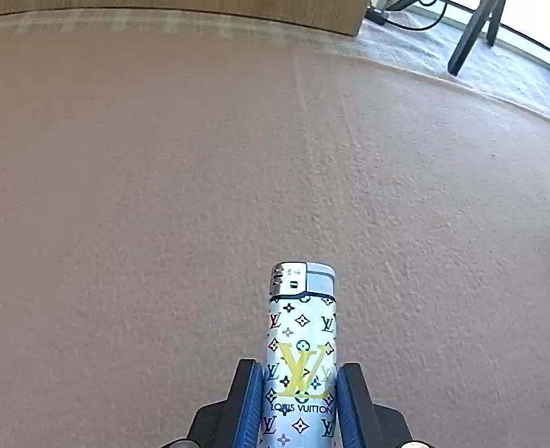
Question: Looking at this photo, would you say pixel 440,265 is nearer to the camera than the patterned lighter at 298,382? Answer yes or no.
Answer: no

Question: Does pixel 418,446 lie farther from the camera than pixel 70,233? Answer yes or no.
Answer: no

Question: Between pixel 440,265 and the patterned lighter at 298,382, what's the distance (mm)? A rough figure will do.
Answer: about 151 millimeters

Question: What's the depth of pixel 545,99 in this frame (mm)? A rough figure will do.
Answer: about 455 millimeters

Question: What's the camera depth reading for pixel 270,371 (mm)? A rough figure will do.
Answer: about 115 millimeters

